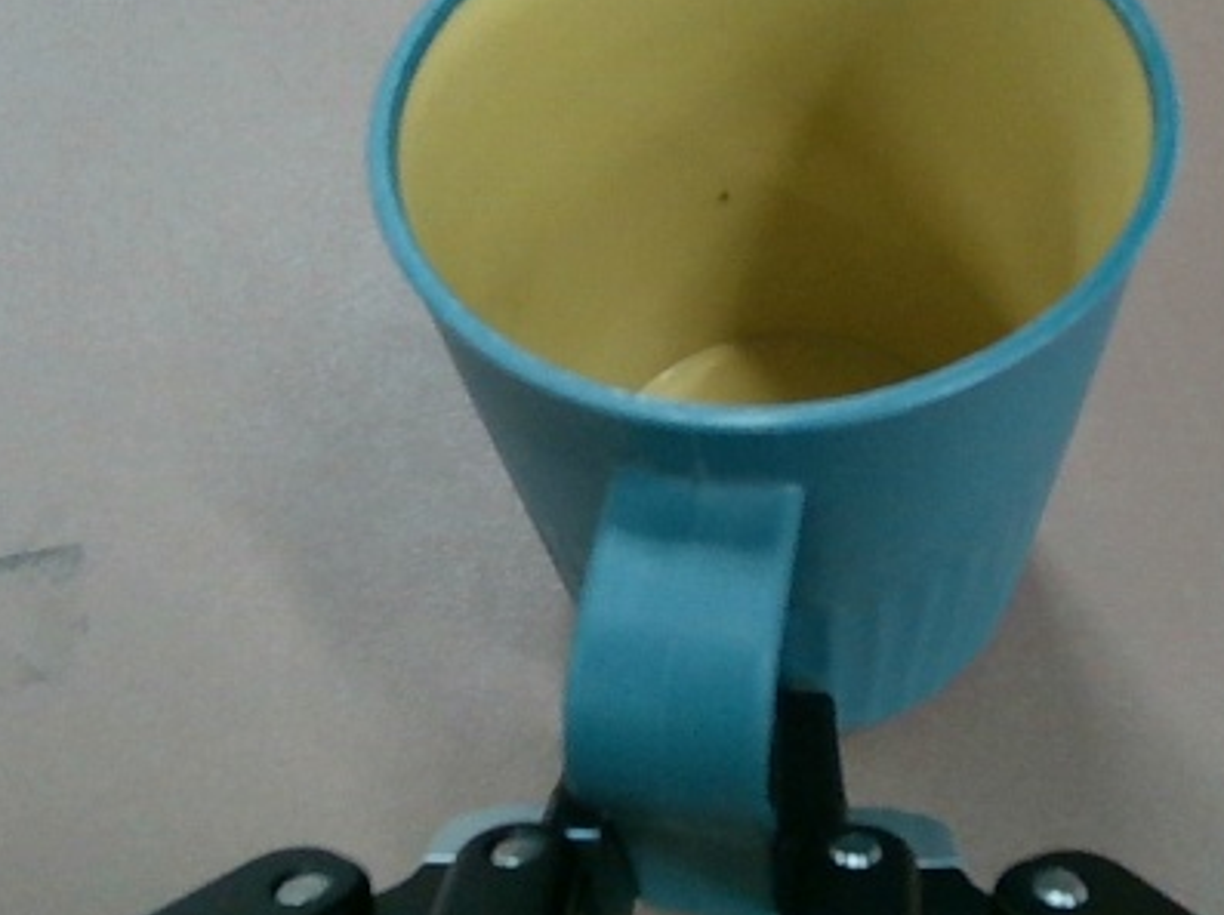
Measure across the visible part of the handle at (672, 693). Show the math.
Physical size ≈ 1.8 cm
Opposite edges: (569, 685), (775, 701)
Size in the image = √((775 − 569)² + (701 − 685)²) = 207 px
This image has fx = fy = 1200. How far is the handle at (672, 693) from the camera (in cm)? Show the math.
Distance from the camera = focal length × physical size / size in the image = 1200 × 1.8 / 207 = 10.4 cm
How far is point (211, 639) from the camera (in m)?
0.191
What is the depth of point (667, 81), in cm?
16.3
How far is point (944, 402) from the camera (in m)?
0.103
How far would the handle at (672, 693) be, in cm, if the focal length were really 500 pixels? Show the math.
Distance from the camera = focal length × physical size / size in the image = 500 × 1.8 / 207 = 4.3 cm
